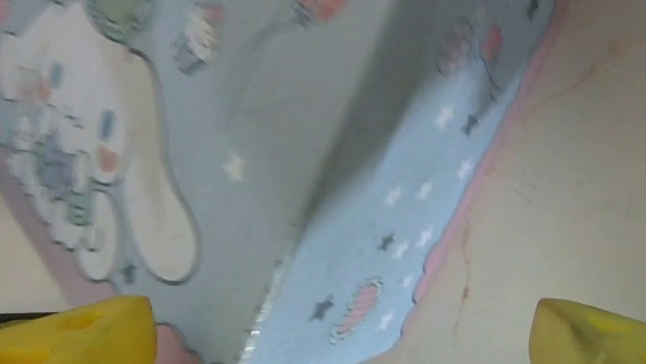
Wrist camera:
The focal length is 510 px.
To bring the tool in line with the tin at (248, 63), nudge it left.
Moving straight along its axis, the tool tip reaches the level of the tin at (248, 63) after 2.4 centimeters.
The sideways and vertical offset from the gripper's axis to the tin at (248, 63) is 1.8 centimeters left and 4.2 centimeters up.
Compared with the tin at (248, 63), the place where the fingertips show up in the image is lower.
